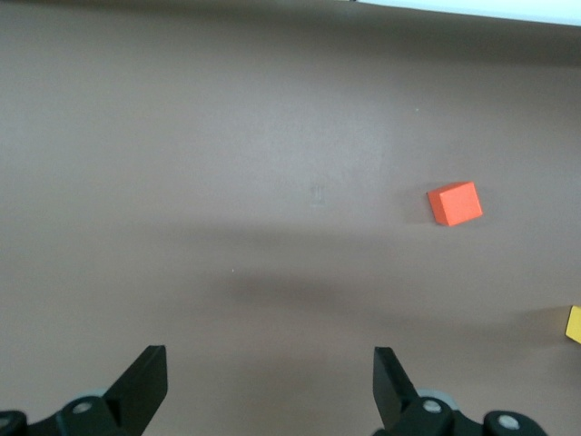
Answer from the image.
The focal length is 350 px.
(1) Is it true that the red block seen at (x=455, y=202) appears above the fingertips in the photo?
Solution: yes
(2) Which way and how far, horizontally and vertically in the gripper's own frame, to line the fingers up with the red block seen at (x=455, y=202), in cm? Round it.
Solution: right: 23cm, up: 6cm
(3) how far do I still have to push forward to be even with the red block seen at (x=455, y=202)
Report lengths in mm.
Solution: 328mm
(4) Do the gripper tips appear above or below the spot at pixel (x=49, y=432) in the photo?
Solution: above
